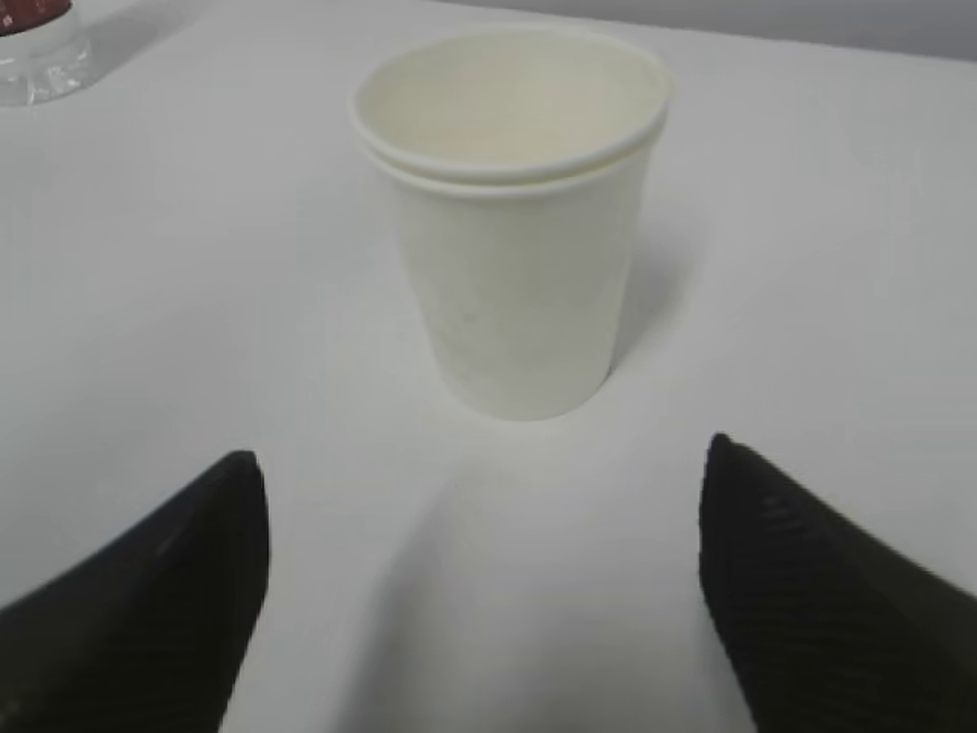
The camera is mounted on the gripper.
Find the paper cup and give the pixel. Answer in JSON.
Answer:
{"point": [515, 214]}
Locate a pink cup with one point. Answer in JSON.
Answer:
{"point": null}
